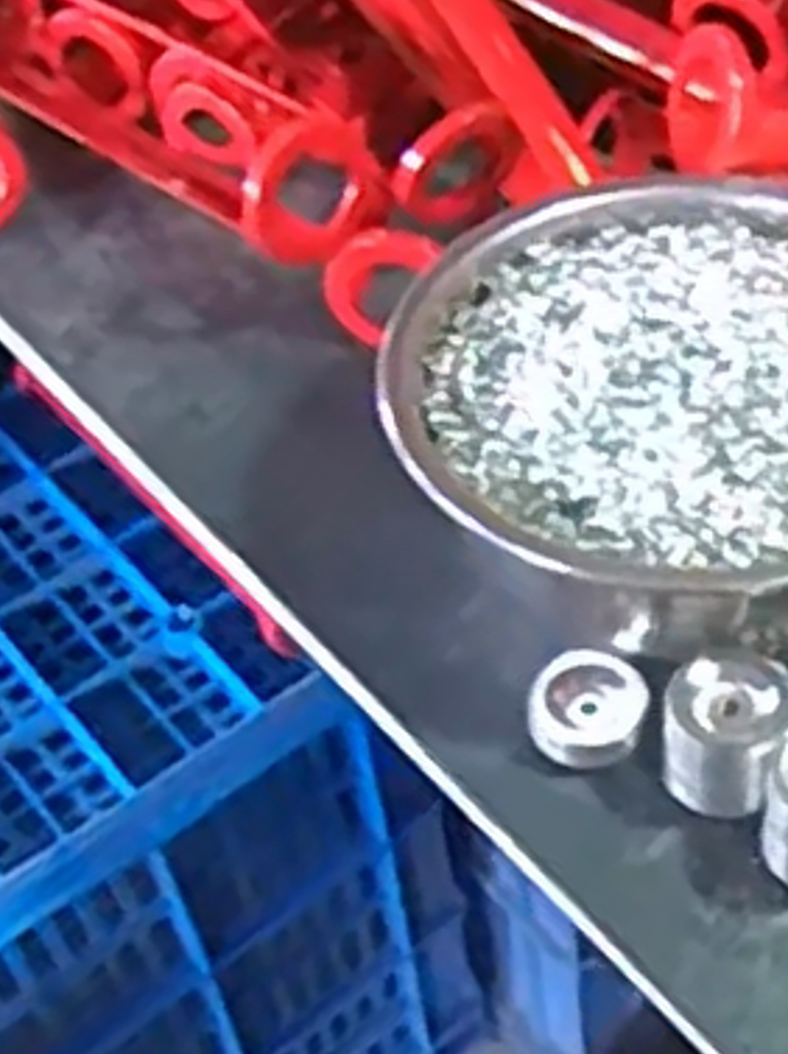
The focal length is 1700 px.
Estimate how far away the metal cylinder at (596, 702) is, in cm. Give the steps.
Edge pixels: (526, 709), (649, 709)
Actual size ≈ 3.7 cm
Size in pixels = 649 - 526 = 123 px
Distance = focal length * actual size / size in pixels = 1700 * 3.7 / 123 = 51.1 cm
